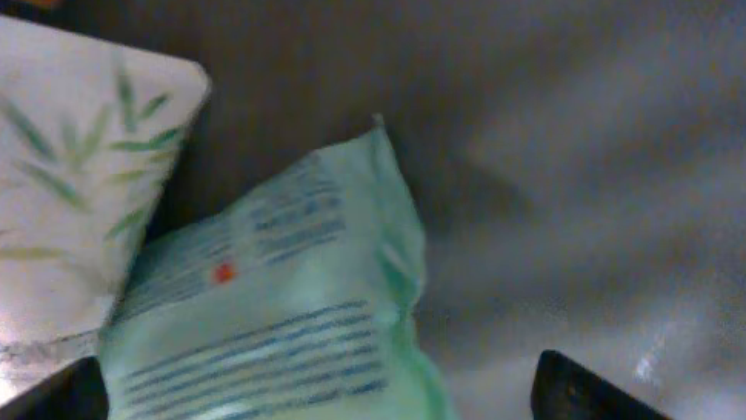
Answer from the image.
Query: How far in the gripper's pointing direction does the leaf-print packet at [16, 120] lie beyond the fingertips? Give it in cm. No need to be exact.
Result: 3
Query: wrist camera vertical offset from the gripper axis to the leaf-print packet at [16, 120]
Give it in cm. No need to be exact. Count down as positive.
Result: -4
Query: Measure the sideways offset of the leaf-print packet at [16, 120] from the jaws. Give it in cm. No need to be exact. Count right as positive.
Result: -6
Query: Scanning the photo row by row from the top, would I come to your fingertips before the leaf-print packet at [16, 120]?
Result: no
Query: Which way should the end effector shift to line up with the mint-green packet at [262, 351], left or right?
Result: left
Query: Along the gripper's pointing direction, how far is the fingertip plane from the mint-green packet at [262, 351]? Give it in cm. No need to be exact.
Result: 1
